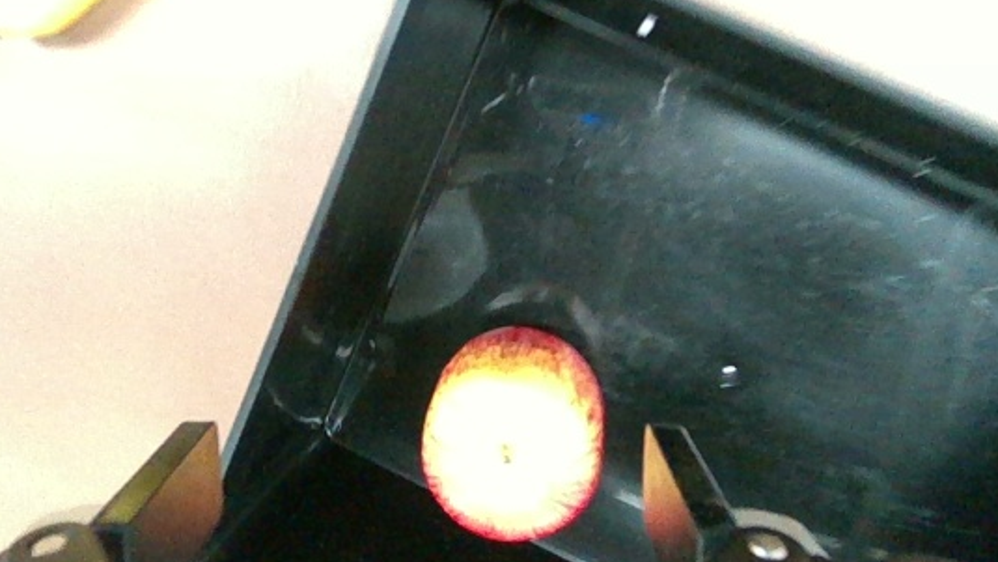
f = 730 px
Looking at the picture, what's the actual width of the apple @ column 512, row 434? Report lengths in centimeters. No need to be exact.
It measures about 7 cm.

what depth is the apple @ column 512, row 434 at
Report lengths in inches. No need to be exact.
About 10 in.

